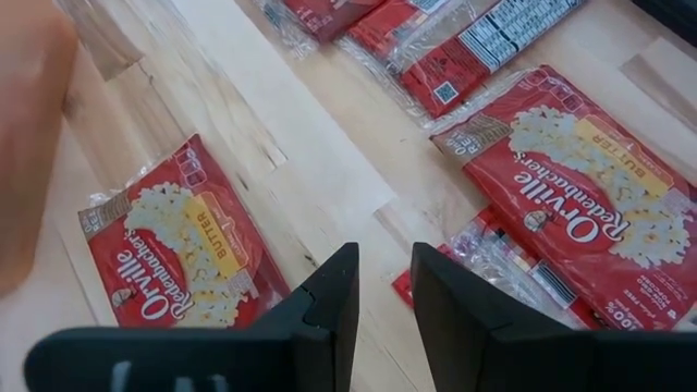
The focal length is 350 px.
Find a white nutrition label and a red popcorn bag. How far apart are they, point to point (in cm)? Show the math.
White nutrition label: pixel (506, 28), depth ≈ 24.9 cm
Red popcorn bag: pixel (190, 273), depth ≈ 22.1 cm
Gap in the image plane ≈ 27.1 cm
Depth gap = 24.9 − 22.1 = 2.8 cm
Distance = √(gap in the image plane² + depth gap²) = √(27.1² + 2.8²) = 27.2 cm
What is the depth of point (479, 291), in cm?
7.2
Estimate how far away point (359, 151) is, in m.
0.25
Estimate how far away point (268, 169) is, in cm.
25.6
